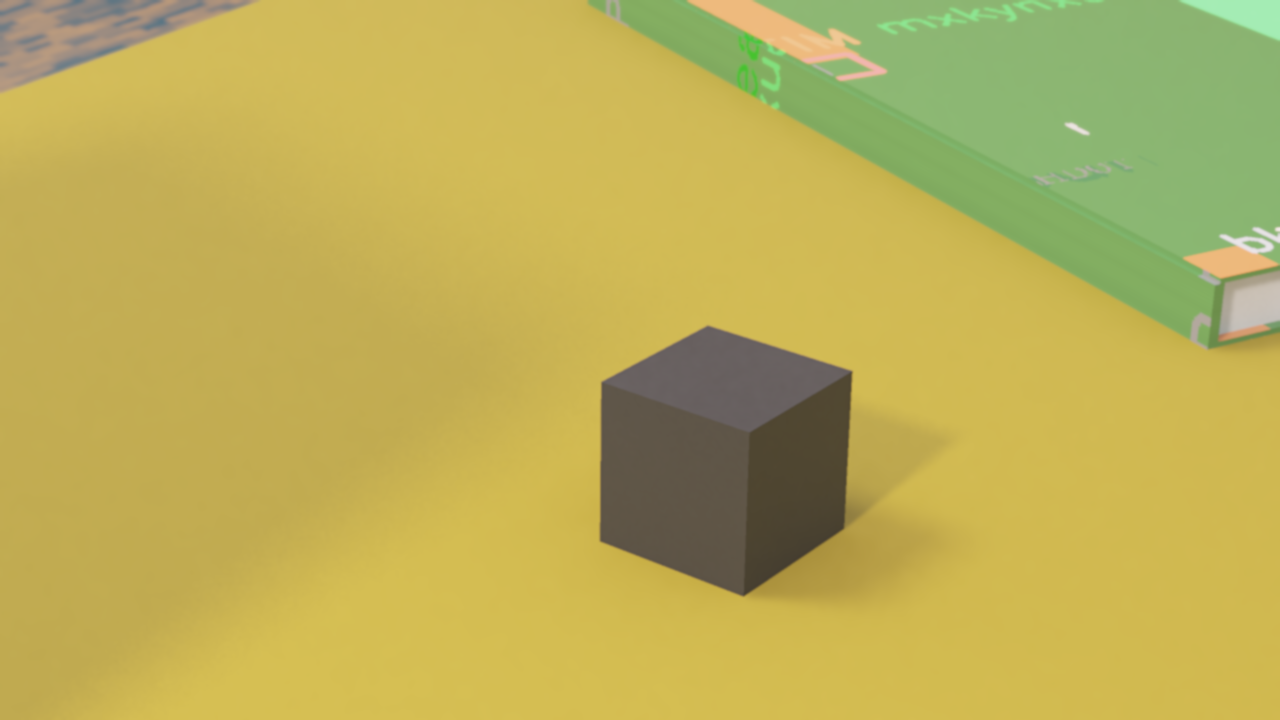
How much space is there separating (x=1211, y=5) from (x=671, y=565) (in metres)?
0.244

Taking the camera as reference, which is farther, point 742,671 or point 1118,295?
point 1118,295

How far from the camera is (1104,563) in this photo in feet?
1.079

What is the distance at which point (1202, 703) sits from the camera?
298mm

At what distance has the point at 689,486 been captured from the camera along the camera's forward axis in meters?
0.319

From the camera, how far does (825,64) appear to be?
1.573ft

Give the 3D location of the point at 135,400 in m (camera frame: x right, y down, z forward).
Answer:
(-0.073, 0.006, 0.369)

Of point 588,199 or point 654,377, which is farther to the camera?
point 588,199

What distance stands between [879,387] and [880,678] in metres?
0.082

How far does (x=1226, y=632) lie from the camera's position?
1.028ft

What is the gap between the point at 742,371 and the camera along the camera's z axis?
32.6cm

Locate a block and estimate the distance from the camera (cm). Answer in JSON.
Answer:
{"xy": [724, 458], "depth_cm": 31.4}

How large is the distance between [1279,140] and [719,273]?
105mm

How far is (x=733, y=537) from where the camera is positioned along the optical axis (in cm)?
31.7

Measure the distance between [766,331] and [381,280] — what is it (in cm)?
6.4

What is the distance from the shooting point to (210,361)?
1.253ft

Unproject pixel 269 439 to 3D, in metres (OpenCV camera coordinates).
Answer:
(-0.052, 0.011, 0.358)

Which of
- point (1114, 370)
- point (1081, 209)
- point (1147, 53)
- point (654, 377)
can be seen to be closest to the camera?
point (654, 377)
